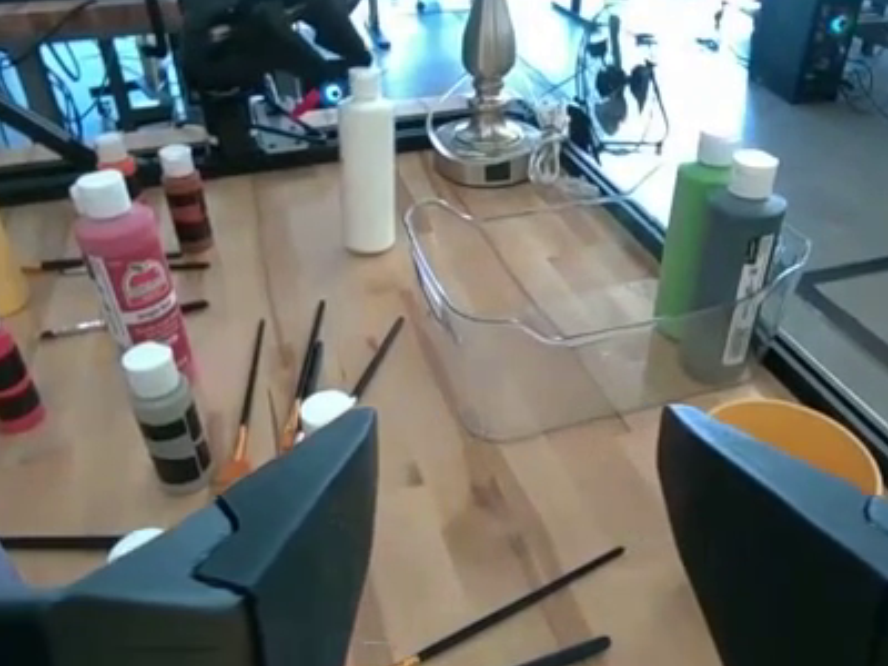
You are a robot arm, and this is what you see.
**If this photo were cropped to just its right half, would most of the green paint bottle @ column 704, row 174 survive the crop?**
yes

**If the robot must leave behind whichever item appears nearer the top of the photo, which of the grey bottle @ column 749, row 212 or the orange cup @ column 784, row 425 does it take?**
the orange cup

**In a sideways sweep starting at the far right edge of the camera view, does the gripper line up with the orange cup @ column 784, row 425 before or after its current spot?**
before

